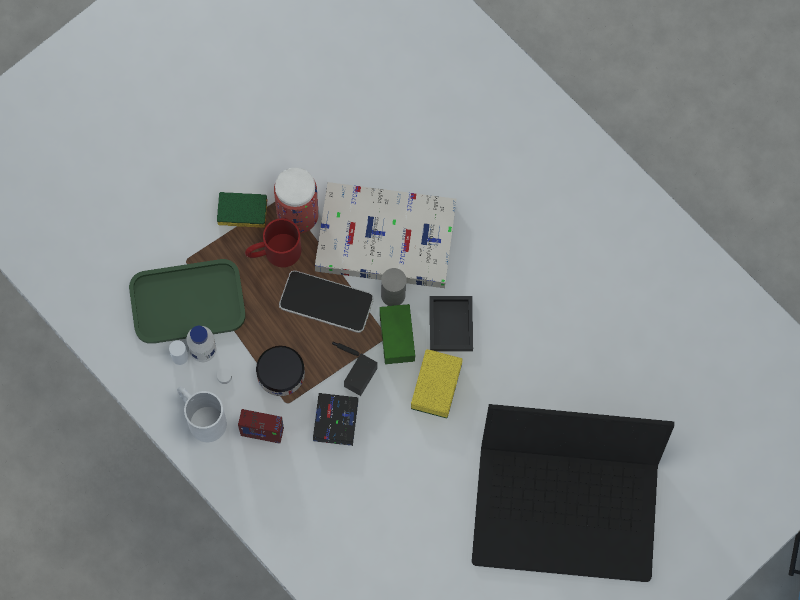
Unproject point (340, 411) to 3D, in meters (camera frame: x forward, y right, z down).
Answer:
(3.492, -0.104, 0.195)

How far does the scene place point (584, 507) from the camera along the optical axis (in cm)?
346.5

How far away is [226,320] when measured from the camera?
3564 mm

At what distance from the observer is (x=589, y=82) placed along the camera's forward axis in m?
4.569

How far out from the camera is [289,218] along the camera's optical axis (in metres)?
3.540

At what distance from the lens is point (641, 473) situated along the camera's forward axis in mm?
3484

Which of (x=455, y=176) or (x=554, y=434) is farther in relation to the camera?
(x=455, y=176)

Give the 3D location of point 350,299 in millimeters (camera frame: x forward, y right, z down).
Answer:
(3574, -89, -1)

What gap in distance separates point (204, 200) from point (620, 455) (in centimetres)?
88.2

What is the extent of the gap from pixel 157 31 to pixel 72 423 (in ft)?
3.251

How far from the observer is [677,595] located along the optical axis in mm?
3434

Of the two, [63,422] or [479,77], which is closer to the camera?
[479,77]

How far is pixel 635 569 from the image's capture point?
343.4cm

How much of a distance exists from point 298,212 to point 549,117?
526 mm

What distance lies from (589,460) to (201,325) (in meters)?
0.727

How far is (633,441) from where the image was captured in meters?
3.397

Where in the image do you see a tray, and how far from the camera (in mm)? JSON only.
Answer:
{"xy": [451, 323], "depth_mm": 3572}

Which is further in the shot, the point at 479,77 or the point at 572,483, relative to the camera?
the point at 479,77
